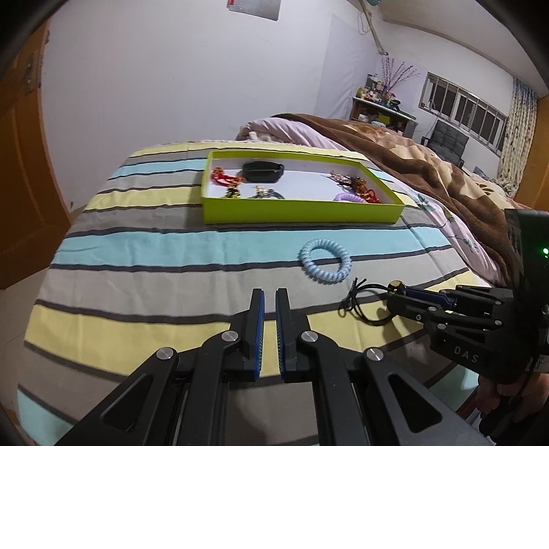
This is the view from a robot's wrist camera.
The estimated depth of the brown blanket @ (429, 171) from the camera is 605 mm.
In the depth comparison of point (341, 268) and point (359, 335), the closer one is point (359, 335).
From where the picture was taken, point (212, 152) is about 310 mm away.
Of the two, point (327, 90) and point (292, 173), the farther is point (327, 90).
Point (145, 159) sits 349 mm from the camera.
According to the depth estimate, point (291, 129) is 649 mm from the camera.
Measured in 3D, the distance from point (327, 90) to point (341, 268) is 2110 mm.
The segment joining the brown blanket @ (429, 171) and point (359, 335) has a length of 771 mm.
